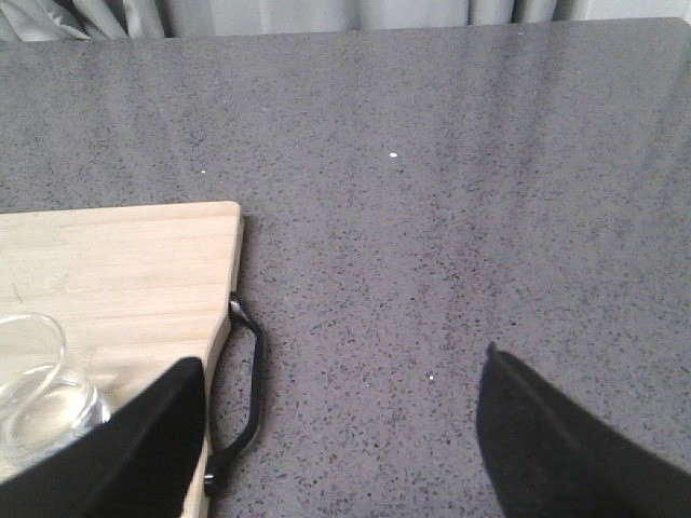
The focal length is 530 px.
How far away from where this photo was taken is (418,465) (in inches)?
9.90

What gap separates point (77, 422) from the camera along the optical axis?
24.6cm

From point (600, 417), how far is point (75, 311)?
11.32 inches

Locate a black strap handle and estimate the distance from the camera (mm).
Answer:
(257, 382), 275 mm

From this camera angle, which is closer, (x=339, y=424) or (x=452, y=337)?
(x=339, y=424)

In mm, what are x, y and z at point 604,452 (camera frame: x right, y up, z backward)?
(36, -29, -76)

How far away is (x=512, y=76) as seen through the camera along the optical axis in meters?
0.52

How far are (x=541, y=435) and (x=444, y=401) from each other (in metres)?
0.20

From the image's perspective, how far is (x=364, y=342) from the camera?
0.30 m

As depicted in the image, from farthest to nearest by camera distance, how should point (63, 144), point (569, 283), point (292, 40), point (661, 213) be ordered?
point (292, 40), point (63, 144), point (661, 213), point (569, 283)

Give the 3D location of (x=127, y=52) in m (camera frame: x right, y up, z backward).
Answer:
(-0.242, 0.214, -0.584)

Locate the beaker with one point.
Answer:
(38, 394)

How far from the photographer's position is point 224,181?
0.41 m

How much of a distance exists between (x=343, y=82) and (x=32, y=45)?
367mm

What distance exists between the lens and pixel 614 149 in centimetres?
42.7

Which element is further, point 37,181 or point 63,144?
point 63,144

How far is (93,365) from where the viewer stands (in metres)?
0.28

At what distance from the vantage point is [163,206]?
0.37 m

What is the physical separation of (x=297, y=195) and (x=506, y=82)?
25.1 centimetres
